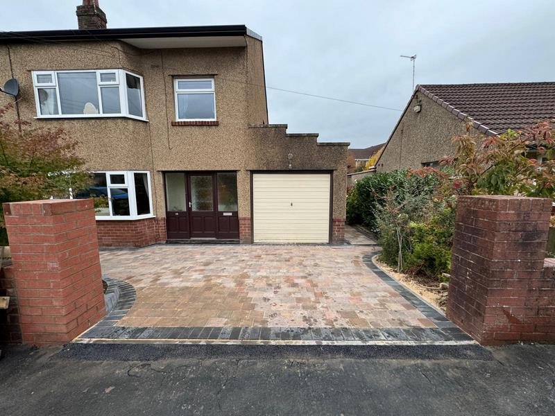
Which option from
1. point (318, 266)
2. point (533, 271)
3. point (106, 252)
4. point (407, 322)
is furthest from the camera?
point (106, 252)

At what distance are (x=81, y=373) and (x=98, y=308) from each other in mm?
930

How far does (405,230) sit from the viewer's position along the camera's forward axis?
4.73 meters

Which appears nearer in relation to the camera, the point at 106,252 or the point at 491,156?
the point at 491,156

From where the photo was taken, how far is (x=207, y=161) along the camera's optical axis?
22.8 ft

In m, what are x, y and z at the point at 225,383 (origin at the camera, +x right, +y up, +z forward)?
(-0.45, -1.51, 1.98)

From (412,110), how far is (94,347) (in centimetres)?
1323

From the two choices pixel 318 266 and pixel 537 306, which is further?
pixel 318 266

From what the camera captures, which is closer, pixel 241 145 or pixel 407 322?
pixel 407 322

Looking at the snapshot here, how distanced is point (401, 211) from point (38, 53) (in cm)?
1013

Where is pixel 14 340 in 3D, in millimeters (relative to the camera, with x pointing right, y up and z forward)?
(-2778, -1405, 2432)

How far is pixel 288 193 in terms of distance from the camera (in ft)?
23.4

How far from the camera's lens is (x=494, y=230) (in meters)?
2.22

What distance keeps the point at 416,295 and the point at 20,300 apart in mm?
4993

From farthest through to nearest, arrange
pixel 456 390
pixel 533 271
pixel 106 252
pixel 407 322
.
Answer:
1. pixel 106 252
2. pixel 407 322
3. pixel 533 271
4. pixel 456 390

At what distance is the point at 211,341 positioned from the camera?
8.18ft

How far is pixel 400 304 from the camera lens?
130 inches

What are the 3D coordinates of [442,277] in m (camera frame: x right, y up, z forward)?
(2.81, -1.19, 3.92)

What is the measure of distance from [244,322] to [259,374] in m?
0.83

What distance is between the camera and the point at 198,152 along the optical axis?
22.7 feet

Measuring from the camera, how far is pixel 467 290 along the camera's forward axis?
2545mm

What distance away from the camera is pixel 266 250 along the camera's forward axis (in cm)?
636

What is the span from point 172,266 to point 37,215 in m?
3.03
